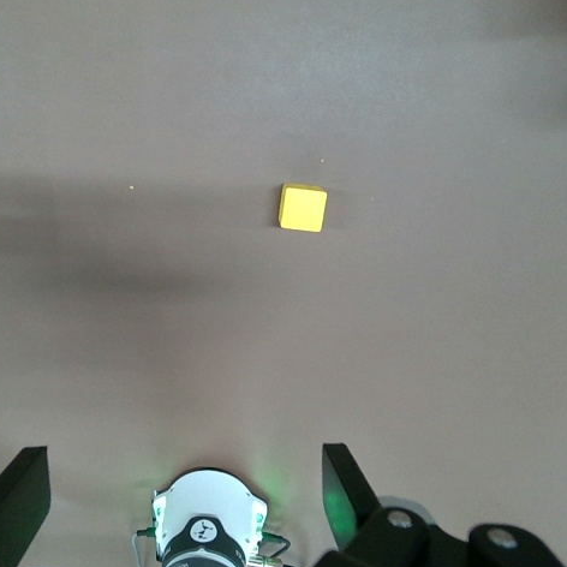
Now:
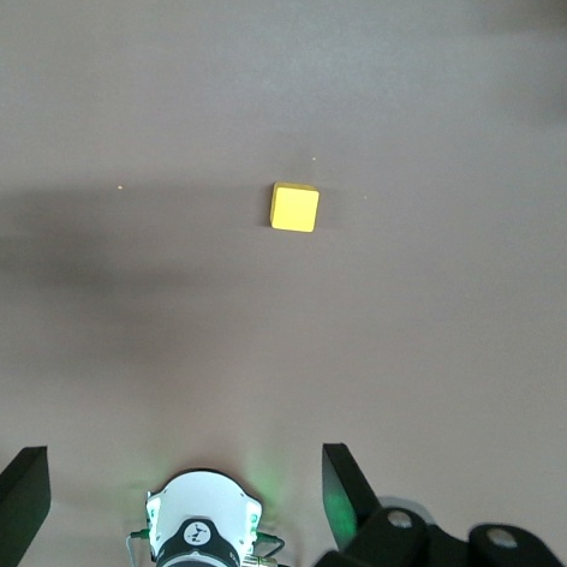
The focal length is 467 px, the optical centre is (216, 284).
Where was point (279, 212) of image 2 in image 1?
[287, 211]
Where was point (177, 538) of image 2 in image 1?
[183, 535]
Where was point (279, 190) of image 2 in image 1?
[288, 190]
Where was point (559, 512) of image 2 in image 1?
[564, 515]
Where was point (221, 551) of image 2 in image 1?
[227, 549]
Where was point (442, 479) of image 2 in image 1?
[447, 481]
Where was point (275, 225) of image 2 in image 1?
[284, 225]
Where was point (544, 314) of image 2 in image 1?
[550, 316]
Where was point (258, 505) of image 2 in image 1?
[264, 504]
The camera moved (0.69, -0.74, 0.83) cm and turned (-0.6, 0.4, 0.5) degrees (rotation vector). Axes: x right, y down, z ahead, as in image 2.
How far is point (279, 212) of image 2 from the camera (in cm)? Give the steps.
Match in image 1: (287, 211)
Lens distortion: small
Corrected for the turn = (287, 211) rotated by (0.6, -0.4, -0.5) degrees = (283, 205)
Shift in y = 205 - 212 = -7 px, too small to triangulate
Estimated depth ≈ 55.4 cm
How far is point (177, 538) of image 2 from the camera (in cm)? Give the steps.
Match in image 1: (183, 535)
Lens distortion: small
Corrected for the turn = (183, 535) rotated by (0.6, -0.4, -0.5) degrees = (182, 529)
Shift in y = 529 - 538 = -9 px, too small to triangulate
Estimated depth ≈ 65.1 cm
